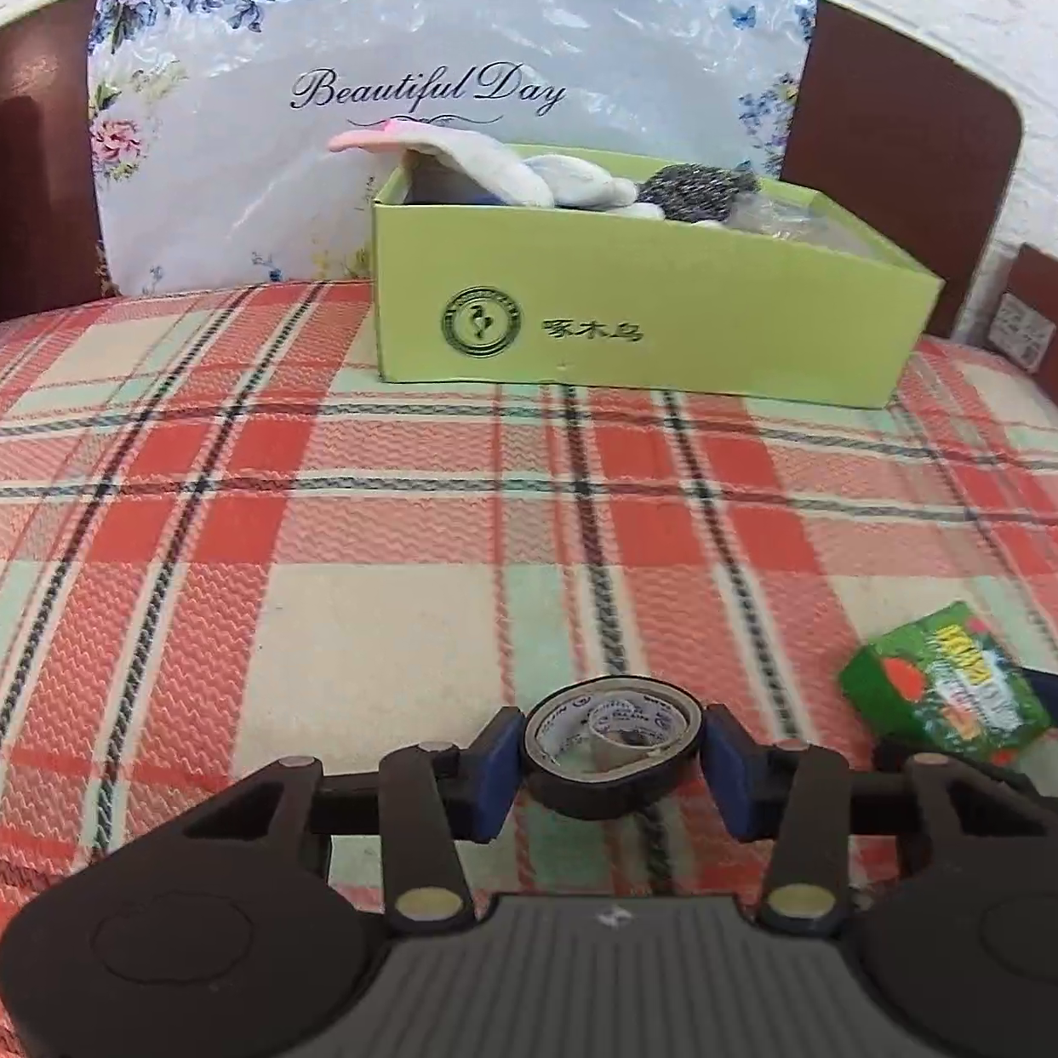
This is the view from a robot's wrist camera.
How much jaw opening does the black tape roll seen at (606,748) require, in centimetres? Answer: 3.8 cm.
